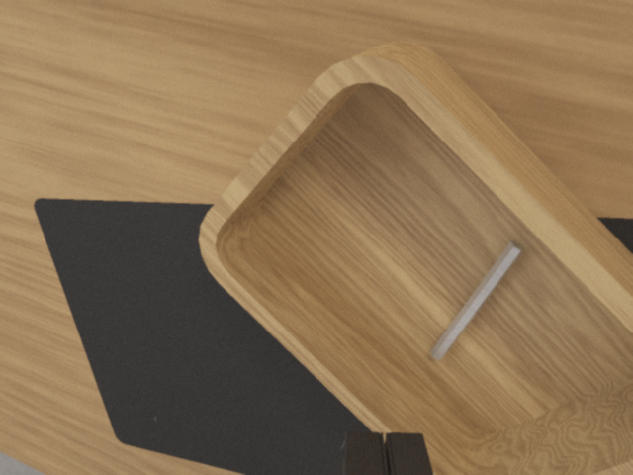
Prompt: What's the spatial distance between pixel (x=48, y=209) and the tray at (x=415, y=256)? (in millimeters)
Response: 225 millimeters

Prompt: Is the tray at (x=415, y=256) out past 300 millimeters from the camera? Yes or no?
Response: no

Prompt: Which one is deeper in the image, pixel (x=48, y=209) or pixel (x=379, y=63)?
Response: pixel (x=48, y=209)

